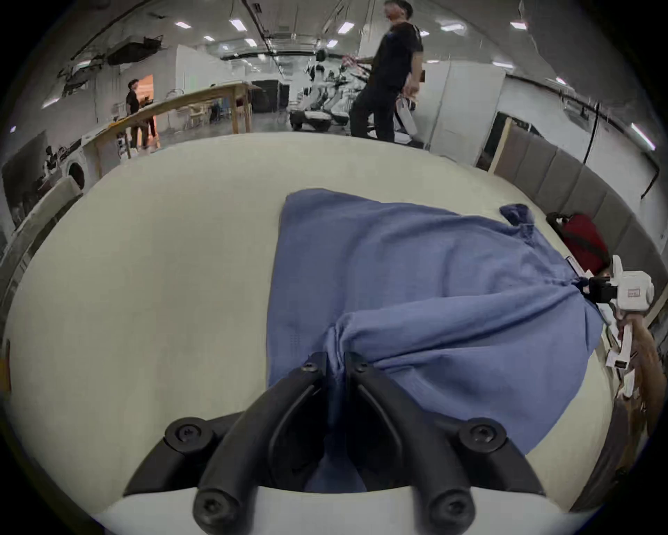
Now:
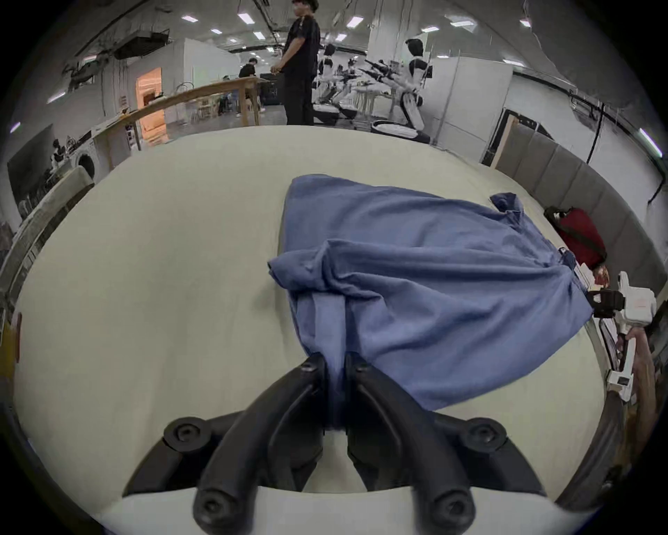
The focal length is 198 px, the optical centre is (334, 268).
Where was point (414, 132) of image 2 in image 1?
[408, 137]
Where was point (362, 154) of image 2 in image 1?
[362, 163]
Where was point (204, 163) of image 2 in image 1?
[186, 177]
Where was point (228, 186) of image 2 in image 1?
[209, 207]
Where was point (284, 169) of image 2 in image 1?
[275, 183]
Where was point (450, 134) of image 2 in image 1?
[443, 138]
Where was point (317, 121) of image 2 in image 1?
[309, 128]
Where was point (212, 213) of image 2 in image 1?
[189, 244]
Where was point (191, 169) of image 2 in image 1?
[172, 184]
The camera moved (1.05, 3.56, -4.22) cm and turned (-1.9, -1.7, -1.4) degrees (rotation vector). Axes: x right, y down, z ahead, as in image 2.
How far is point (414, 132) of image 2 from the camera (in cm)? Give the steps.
Match in image 1: (408, 137)
Lens distortion: too large to triangulate
Depth by eye: about 181.4 cm
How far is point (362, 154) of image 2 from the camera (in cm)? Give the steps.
Match in image 1: (362, 163)
Lens distortion: too large to triangulate
Depth by eye: about 43.8 cm
